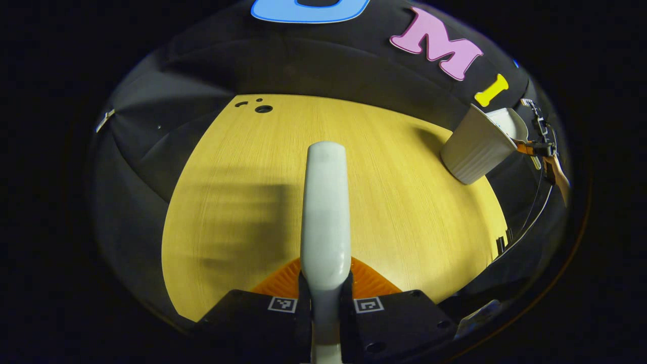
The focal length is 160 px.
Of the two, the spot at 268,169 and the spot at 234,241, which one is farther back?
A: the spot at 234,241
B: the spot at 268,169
B

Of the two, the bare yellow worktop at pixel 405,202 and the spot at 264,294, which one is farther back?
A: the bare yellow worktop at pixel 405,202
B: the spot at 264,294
A

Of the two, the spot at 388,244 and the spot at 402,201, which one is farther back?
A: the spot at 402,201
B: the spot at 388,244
A

